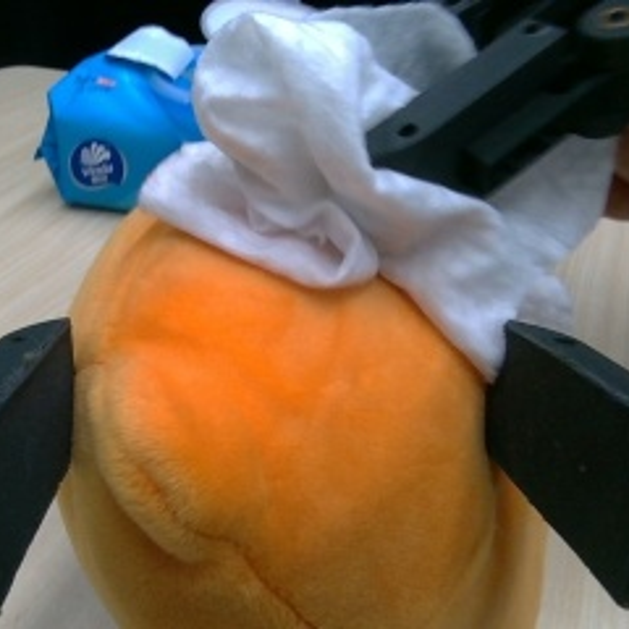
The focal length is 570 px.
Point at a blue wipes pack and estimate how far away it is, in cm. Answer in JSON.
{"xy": [121, 124], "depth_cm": 30.4}
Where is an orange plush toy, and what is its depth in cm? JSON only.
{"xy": [289, 499], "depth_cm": 7.7}
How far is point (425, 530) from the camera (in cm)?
7.9
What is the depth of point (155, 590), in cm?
8.0
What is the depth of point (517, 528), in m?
0.088
